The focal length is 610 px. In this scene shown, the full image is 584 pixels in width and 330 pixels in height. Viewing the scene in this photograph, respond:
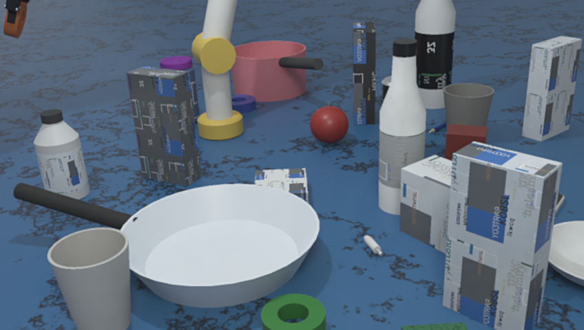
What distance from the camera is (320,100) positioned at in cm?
130.5

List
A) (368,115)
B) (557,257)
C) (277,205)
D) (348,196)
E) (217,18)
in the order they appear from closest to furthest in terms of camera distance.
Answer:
(557,257) → (277,205) → (348,196) → (217,18) → (368,115)

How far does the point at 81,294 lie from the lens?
58.5cm

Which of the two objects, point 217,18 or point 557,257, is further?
point 217,18

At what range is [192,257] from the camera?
0.75 meters

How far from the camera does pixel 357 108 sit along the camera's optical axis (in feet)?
3.76

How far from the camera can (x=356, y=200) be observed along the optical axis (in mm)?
874

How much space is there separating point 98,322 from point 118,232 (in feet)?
0.30

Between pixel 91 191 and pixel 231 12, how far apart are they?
1.254ft

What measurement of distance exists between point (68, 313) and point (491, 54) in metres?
1.29

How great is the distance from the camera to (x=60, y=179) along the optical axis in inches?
35.23

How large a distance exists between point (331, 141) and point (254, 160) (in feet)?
0.46

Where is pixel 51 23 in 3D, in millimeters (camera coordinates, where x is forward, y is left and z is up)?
(2329, 918, 541)

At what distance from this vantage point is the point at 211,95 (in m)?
1.09

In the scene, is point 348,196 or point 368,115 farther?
point 368,115

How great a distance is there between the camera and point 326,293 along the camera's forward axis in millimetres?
673

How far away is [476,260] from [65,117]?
0.97 meters

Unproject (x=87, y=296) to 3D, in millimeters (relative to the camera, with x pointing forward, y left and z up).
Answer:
(587, 197, -127)

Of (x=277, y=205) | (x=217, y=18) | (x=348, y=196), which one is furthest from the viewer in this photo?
(x=217, y=18)

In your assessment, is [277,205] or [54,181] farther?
[54,181]

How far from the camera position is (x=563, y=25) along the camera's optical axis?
74.30 inches

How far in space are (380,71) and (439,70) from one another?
319 millimetres

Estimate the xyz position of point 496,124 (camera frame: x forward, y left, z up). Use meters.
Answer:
(1.126, -0.377, 0.074)
